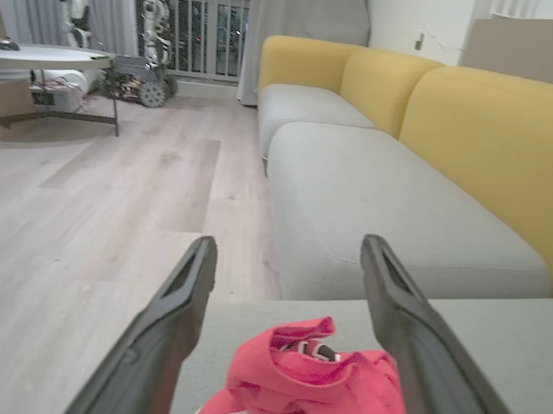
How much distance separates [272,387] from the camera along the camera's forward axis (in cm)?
30.3

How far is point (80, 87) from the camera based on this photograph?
9.395 feet

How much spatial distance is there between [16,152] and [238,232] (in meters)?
1.361

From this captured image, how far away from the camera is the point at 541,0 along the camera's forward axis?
63.74 inches

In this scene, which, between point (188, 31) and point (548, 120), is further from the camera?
point (188, 31)

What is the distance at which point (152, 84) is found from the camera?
3.016 metres

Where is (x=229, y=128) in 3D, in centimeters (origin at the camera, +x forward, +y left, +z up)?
(270.2, 34.9, 57.7)

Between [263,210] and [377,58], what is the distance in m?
1.182

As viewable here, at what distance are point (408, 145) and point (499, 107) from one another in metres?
0.571

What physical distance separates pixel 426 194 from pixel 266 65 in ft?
6.876

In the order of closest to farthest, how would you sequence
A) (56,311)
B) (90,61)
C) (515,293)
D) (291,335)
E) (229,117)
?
1. (291,335)
2. (515,293)
3. (56,311)
4. (90,61)
5. (229,117)

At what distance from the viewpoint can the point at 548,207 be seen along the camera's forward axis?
0.845 m

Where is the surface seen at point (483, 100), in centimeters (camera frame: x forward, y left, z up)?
(114.5, -66.2, 34.0)

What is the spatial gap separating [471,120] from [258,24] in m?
2.603

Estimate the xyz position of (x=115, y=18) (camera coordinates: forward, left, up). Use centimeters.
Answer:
(322.3, 144.3, 168.2)

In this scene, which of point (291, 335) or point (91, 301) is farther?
point (91, 301)

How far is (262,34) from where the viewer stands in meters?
3.269

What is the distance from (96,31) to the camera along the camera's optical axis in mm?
3214

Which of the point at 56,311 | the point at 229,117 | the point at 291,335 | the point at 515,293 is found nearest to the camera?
the point at 291,335

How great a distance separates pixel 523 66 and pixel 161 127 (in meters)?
2.109

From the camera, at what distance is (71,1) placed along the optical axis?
281.7cm

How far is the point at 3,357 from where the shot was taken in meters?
0.853
